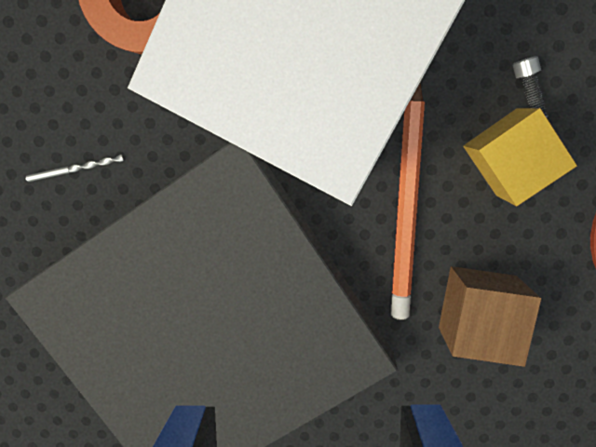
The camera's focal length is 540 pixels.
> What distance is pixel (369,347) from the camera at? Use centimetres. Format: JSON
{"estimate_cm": 28.9}
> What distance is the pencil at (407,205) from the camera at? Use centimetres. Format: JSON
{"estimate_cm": 28.8}
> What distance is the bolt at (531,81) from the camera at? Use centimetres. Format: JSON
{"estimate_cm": 27.2}
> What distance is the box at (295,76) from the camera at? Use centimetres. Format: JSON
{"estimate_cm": 20.6}
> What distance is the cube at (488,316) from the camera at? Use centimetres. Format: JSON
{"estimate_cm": 26.9}
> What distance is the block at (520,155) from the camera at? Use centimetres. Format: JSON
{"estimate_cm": 25.6}
